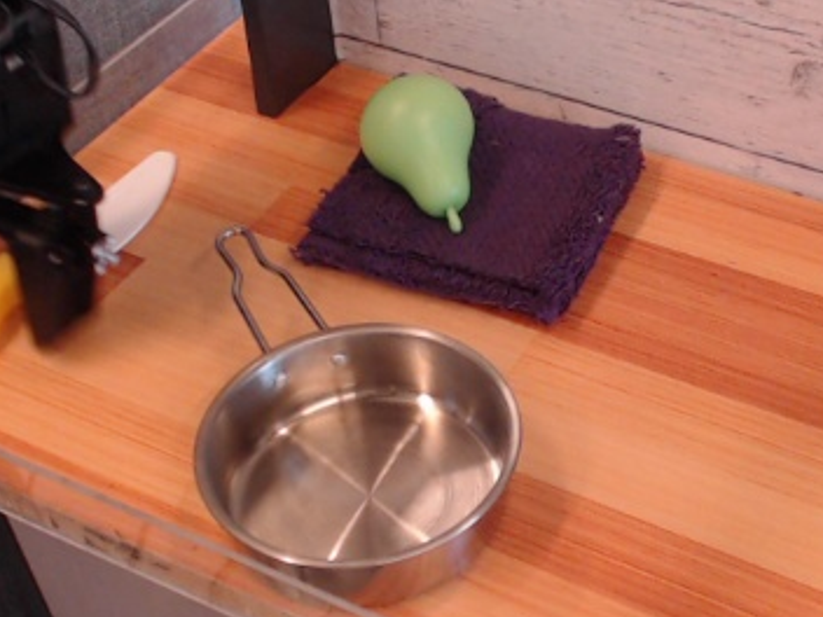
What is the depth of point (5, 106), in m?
0.456
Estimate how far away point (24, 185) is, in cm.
45.3
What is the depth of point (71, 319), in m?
0.497
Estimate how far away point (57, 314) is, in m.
0.478
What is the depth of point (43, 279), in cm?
46.6
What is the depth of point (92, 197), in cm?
45.2
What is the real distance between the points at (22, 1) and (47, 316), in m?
0.103
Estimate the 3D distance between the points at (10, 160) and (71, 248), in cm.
3.5
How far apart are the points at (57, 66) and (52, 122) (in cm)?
1.9
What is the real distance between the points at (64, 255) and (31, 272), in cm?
1.2
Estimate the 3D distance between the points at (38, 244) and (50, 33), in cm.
6.9
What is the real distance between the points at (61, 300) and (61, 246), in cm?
3.0
